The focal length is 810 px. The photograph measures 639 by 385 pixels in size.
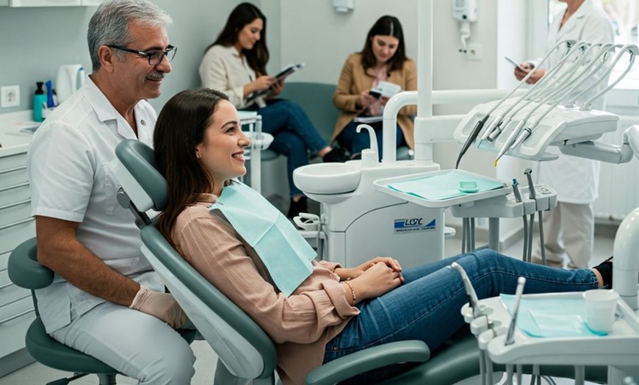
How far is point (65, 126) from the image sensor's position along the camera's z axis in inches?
78.3

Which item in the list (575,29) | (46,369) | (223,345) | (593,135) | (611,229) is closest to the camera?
(223,345)

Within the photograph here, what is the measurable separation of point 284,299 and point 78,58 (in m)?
2.36

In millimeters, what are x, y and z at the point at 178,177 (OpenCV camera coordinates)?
(-330, -35, 1907)

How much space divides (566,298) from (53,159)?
1212 millimetres

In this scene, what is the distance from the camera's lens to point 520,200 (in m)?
2.30

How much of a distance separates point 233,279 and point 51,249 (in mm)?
469

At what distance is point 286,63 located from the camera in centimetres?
503

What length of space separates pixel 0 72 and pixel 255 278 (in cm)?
208

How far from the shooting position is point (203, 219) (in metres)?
1.83

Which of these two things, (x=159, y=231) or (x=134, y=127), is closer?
(x=159, y=231)

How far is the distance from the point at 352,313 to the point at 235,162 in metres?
0.46

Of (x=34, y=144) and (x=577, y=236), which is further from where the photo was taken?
(x=577, y=236)

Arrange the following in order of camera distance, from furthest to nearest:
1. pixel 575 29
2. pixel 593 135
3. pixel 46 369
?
pixel 575 29 → pixel 46 369 → pixel 593 135

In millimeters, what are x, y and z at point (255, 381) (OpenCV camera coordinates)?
(-145, 433, 1862)

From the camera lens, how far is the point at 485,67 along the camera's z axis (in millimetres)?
4238

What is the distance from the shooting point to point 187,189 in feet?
6.25

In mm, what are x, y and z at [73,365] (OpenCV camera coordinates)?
(-579, 407, 1915)

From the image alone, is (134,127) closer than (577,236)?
Yes

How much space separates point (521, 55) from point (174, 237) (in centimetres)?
312

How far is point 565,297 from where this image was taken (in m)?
1.61

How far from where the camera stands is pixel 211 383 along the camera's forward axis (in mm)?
2818

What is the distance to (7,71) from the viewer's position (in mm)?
3400
